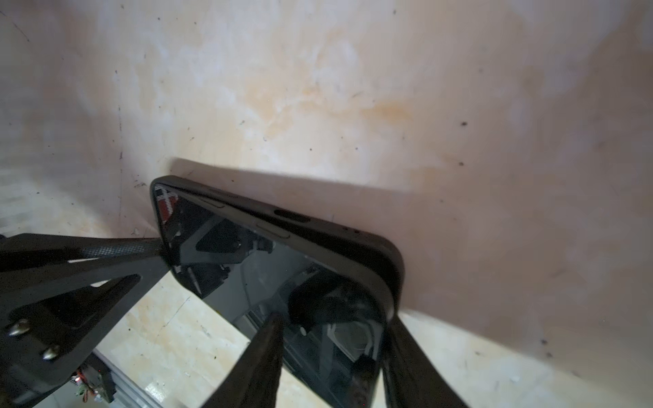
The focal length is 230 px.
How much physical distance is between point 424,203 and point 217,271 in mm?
105

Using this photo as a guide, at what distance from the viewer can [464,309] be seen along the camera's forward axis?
0.092 meters

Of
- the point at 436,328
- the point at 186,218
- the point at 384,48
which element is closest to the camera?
the point at 384,48

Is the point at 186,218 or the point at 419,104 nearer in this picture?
the point at 419,104

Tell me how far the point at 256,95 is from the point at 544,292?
13.1 cm

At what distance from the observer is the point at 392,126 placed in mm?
82

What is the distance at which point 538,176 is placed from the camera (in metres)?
0.070

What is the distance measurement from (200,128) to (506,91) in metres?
0.131

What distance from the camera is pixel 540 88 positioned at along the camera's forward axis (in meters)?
0.064

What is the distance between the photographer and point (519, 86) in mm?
65

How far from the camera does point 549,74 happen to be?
62 millimetres

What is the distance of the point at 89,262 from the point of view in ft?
0.427

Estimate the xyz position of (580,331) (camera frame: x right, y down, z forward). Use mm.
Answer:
(85, 42, 78)

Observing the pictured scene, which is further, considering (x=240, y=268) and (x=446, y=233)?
(x=240, y=268)

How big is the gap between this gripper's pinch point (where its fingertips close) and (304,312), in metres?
0.013

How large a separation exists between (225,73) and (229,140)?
28 mm

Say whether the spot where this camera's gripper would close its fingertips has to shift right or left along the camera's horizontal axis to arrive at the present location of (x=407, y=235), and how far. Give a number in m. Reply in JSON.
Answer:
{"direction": "right", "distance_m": 0.032}

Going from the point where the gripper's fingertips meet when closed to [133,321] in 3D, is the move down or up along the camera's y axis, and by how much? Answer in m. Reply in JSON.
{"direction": "down", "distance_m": 0.072}

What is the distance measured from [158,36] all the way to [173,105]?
30 mm

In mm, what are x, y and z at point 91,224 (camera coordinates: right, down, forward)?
(-225, 22, 214)

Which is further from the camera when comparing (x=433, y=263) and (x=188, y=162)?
(x=188, y=162)

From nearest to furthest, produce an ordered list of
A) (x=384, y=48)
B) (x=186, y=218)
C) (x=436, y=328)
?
(x=384, y=48) < (x=436, y=328) < (x=186, y=218)

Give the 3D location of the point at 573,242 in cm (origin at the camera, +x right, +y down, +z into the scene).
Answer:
(7.6, 1.3, 7.1)

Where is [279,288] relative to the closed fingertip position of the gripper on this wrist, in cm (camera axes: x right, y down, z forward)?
(-2.0, -1.6, 0.1)

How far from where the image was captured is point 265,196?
11.5 centimetres

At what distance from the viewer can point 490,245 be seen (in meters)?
0.081

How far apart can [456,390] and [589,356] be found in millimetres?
51
